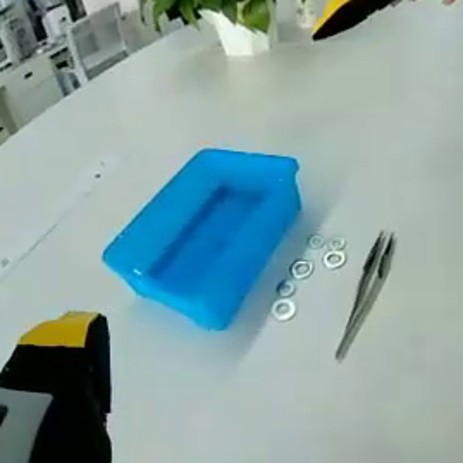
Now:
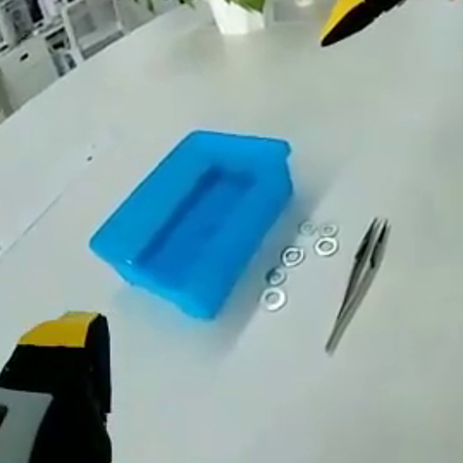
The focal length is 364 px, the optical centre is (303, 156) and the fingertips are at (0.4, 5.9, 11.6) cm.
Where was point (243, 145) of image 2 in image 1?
[252, 162]
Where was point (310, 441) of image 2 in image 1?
[319, 445]
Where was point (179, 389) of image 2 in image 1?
[191, 396]
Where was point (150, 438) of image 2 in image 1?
[158, 442]
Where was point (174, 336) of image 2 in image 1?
[186, 345]
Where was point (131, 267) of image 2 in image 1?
[143, 279]
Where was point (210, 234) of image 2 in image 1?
[221, 249]
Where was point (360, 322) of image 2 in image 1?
[367, 332]
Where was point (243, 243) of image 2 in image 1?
[253, 256]
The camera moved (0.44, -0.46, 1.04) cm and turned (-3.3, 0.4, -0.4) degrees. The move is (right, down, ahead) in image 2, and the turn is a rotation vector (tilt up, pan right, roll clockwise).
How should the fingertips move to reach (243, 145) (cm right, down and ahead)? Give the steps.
In image 1: (252, 162)
Lens distortion: small
Corrected for the turn = (252, 162) rotated by (3.3, -0.4, 0.4) degrees = (249, 141)
Disparity in x = 249 - 243 = 6 px, too small to triangulate
Depth by eye: about 34.4 cm
Right of the camera = (x - centre x) * depth / focal length = (243 - 303) * 34.4 / 364 = -5.7 cm
Down from the camera = (y - centre y) * depth / focal length = (145 - 156) * 34.4 / 364 = -1.0 cm
From the fingertips = (right, down, depth) - fingertips = (-5.7, -1.0, 34.4) - (0.4, 5.9, 11.6) = (-6.1, -6.9, 22.8) cm
Between the fingers? no
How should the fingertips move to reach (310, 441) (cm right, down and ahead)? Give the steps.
In image 1: (319, 445)
Lens distortion: too large to triangulate
Depth by eye: about 16.9 cm
Right of the camera: about 0.5 cm
Down from the camera: about 17.1 cm
From the fingertips = (right, down, depth) - fingertips = (0.5, 17.1, 16.9) - (0.4, 5.9, 11.6) = (0.1, 11.2, 5.3) cm
Between the fingers? no
